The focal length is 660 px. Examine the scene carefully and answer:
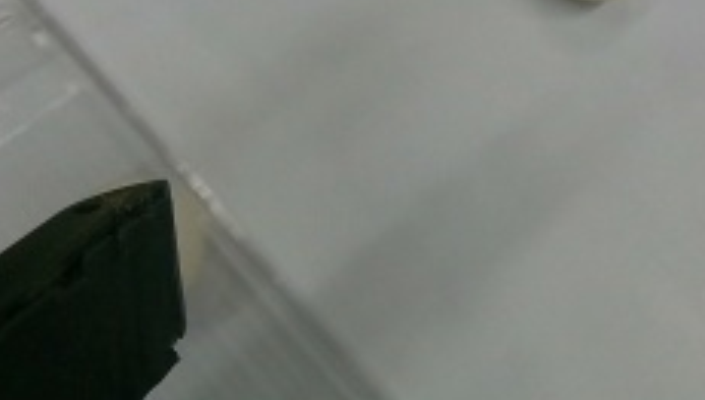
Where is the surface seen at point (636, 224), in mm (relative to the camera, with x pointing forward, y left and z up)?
(237, -106, -9)

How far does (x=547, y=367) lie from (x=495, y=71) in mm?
113

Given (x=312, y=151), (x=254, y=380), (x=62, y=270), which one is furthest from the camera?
(x=312, y=151)

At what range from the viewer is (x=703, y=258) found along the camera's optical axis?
233mm

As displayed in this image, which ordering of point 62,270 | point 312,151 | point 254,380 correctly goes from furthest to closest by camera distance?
point 312,151, point 254,380, point 62,270

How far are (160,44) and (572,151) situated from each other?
0.16 meters

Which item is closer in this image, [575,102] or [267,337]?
[267,337]

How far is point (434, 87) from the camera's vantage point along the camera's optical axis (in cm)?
25.2

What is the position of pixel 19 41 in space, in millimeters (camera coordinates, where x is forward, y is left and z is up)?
(258, 119, 58)

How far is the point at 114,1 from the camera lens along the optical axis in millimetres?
262

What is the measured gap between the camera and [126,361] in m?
0.08

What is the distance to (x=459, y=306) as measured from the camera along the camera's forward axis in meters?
0.23

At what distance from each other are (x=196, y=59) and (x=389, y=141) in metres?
0.08

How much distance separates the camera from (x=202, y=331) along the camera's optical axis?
22.9 cm

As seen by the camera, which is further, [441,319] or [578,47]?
[578,47]

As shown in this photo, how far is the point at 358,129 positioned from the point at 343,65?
0.087 feet

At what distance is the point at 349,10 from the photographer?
0.26 m

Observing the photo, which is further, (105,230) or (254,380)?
(254,380)

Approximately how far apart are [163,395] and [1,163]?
98 millimetres

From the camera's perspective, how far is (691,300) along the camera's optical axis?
22.9 centimetres

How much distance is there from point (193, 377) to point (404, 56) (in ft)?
0.45

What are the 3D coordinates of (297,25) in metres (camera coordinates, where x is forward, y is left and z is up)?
(0.259, 0.020, 0.067)

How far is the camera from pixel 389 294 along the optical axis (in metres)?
0.23
